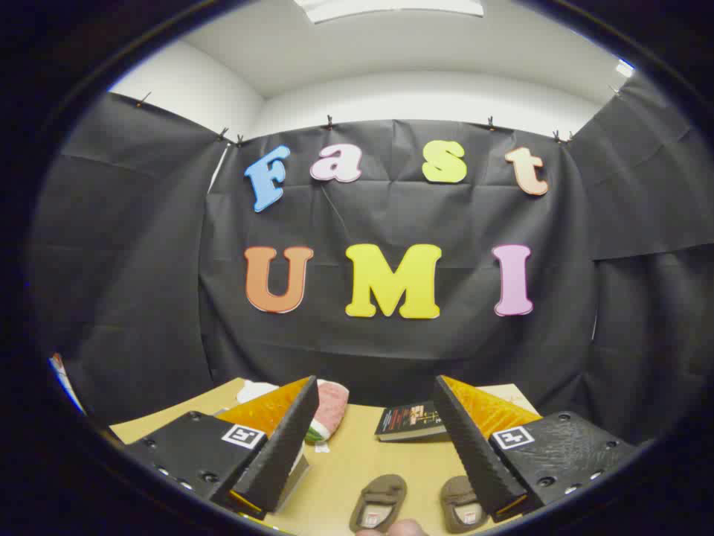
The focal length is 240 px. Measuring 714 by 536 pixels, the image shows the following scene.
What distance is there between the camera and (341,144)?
996 millimetres

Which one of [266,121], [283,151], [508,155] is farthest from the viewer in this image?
[266,121]

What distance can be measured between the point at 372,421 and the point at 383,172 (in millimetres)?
1070

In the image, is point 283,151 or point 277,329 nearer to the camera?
point 277,329

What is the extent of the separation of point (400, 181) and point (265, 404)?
970mm

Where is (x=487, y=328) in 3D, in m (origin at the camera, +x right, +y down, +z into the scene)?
(0.474, 0.258, 0.761)

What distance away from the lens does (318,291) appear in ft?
3.028

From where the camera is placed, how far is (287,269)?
3.155 feet

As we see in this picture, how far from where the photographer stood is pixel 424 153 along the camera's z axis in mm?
897

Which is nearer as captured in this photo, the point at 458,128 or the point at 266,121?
the point at 458,128

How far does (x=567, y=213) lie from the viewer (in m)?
0.698

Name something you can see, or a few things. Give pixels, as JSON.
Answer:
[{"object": "tan wooden desk", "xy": [349, 461]}]

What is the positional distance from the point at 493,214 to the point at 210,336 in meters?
1.403

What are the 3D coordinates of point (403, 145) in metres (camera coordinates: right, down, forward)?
(0.188, -0.625, 0.918)

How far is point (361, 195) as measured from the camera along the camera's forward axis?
3.059ft

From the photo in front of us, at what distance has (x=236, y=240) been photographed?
1024 millimetres

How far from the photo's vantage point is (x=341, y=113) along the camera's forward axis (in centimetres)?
109.4

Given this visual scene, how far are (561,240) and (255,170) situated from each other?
4.889 feet
